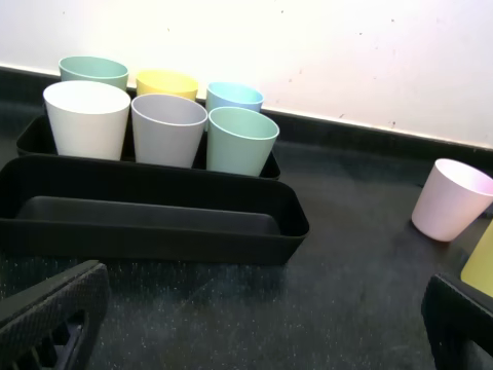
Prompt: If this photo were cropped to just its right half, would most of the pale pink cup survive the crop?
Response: yes

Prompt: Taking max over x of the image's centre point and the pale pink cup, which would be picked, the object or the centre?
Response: the object

